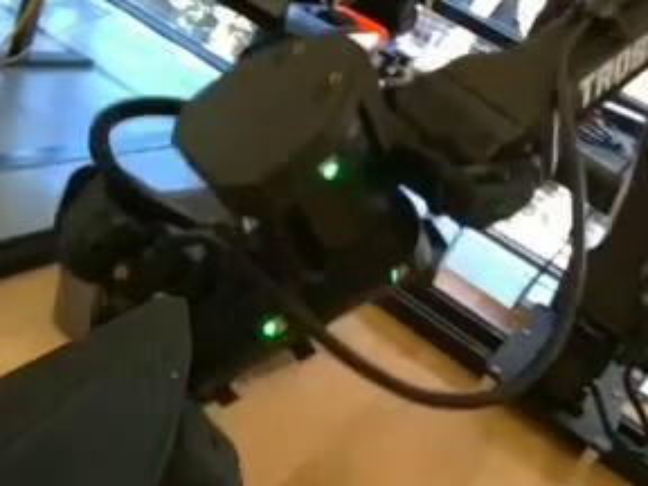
Comparing how far point (356, 381) and point (48, 46) are from the camera, the farther is point (48, 46).
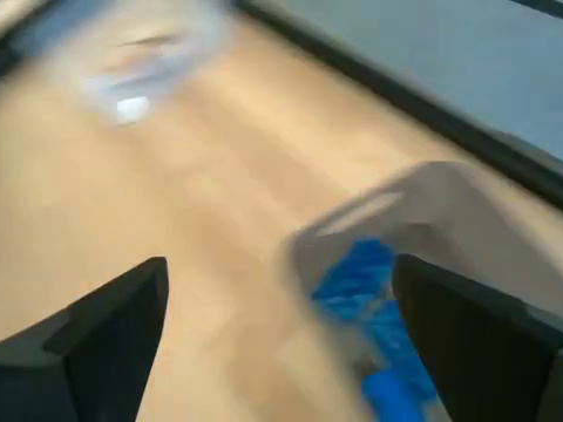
Comparing how far point (325, 28) and point (39, 385) are from the camera, the farther is point (325, 28).
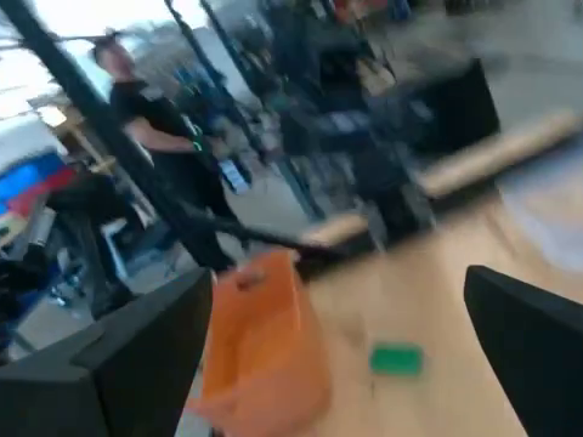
Comparing how far point (468, 117) and point (539, 74) are from the camera, the farther is point (539, 74).
